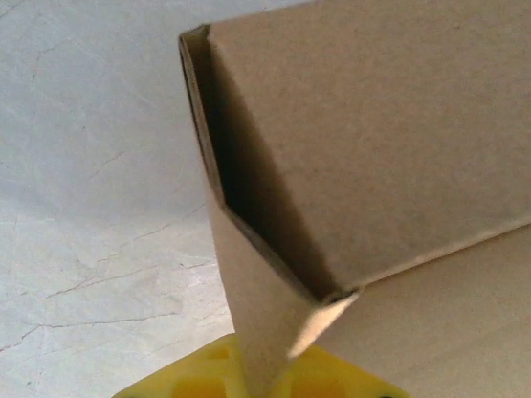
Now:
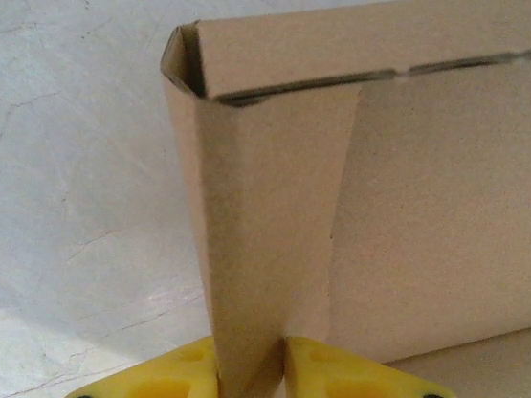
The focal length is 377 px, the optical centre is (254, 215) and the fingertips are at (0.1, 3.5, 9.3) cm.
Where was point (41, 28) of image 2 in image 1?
out of view
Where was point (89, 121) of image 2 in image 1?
[98, 62]
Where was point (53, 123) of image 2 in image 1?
[71, 65]
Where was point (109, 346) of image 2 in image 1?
[127, 254]
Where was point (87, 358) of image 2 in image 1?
[111, 263]
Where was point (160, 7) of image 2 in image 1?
out of view
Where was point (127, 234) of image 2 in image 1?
[135, 155]
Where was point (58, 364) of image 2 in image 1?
[89, 268]
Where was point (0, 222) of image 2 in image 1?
[37, 146]
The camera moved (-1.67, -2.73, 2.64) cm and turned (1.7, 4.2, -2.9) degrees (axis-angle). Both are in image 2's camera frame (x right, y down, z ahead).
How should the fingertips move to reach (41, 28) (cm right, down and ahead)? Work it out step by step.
Match in image 1: out of view, so can't triangulate
Depth by eye ≈ 9.1 cm
Right of the camera = (x - centre x) × depth / focal length = (41 - 254) × 9.1 / 377 = -5.1 cm
Down from the camera = (y - centre y) × depth / focal length = (28 - 215) × 9.1 / 377 = -4.5 cm
From the fingertips = (right, down, depth) - fingertips = (-5.1, -4.5, 9.1) - (0.1, 3.5, 9.3) = (-5.2, -8.0, -0.2) cm
Between the fingers? no
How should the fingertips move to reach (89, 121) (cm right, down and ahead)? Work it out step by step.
Match in image 1: (98, 62)
Lens distortion: small
With the camera's turn undone = (98, 62) rotated by (-1.7, -4.2, 2.9) degrees = (75, 62)
Parallax in y = 62 - 121 = -59 px
Pixels from centre = 62 - 215 = -153 px
Depth = (focal length × move down - pixels from centre × move ahead) / parallax = (377 × (-2.73) - (-153) × 2.64) / (-59) = (-1029.21 - (-403.92)) / (-59) = -625.29 / (-59) = 10.6 cm
Right of the camera = (x - centre x) × depth / focal length = (89 - 254) × 10.6 / 377 = -4.6 cm
Down from the camera = (y - centre y) × depth / focal length = (121 - 215) × 10.6 / 377 = -2.6 cm
From the fingertips = (right, down, depth) - fingertips = (-4.6, -2.6, 10.6) - (0.1, 3.5, 9.3) = (-4.7, -6.1, 1.3) cm
Between the fingers? no
